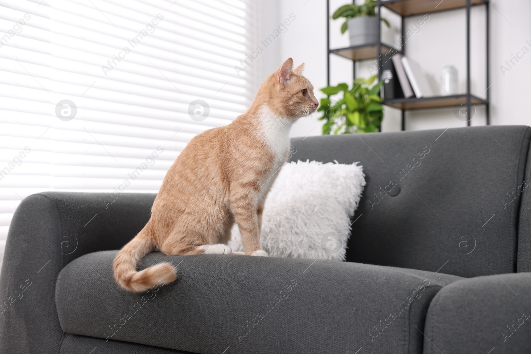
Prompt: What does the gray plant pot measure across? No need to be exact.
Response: Around 17 centimetres, I'd say.

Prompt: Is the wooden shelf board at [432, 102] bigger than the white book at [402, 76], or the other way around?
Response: That's the wooden shelf board.

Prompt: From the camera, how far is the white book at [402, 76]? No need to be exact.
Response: It's about 421 centimetres away.

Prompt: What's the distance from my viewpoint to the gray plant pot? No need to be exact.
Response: I'd say 432 centimetres.

